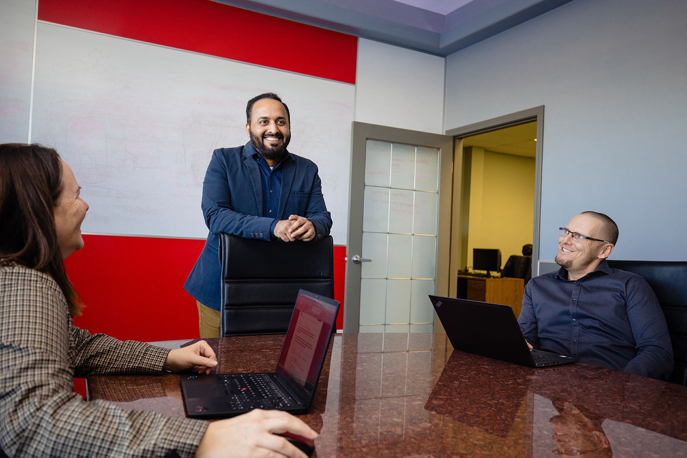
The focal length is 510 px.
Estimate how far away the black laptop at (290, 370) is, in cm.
100.5
